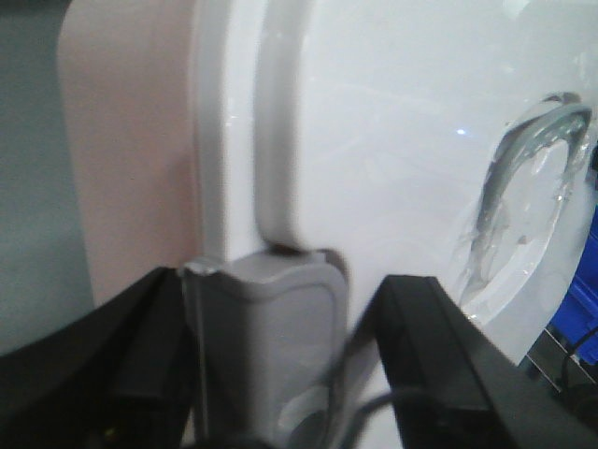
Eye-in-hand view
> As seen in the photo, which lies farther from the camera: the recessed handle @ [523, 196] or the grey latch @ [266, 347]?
recessed handle
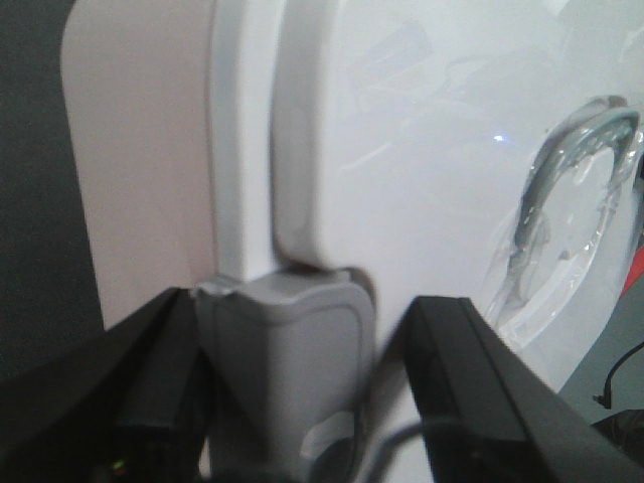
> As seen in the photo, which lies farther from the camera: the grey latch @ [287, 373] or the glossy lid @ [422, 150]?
glossy lid
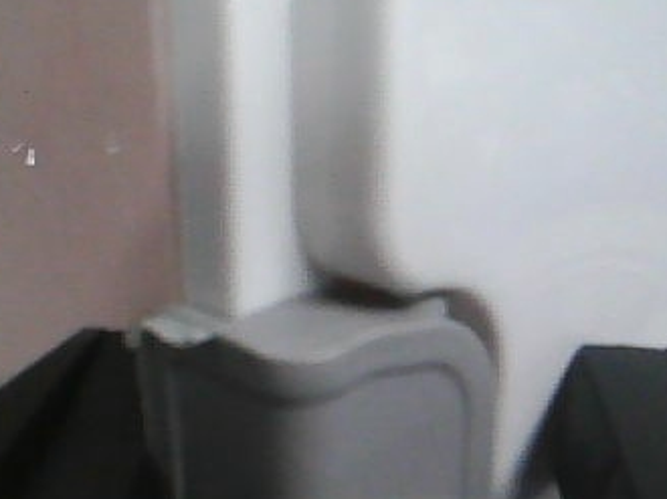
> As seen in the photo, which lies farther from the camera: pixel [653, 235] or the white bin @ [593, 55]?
pixel [653, 235]
